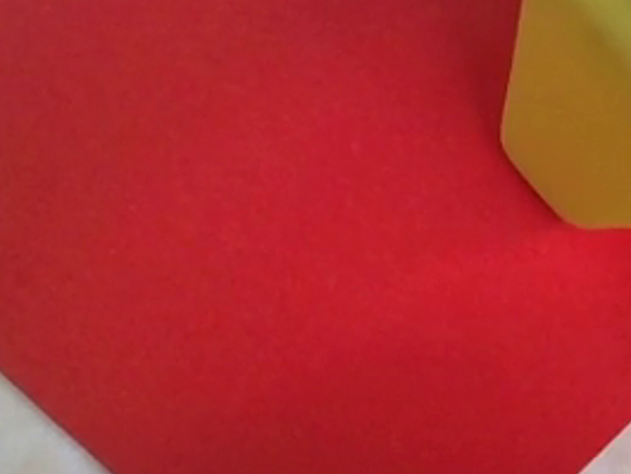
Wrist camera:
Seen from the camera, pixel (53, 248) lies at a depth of 0.15 m.
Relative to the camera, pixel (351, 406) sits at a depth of 0.15 m.
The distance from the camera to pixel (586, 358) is 0.16 m.
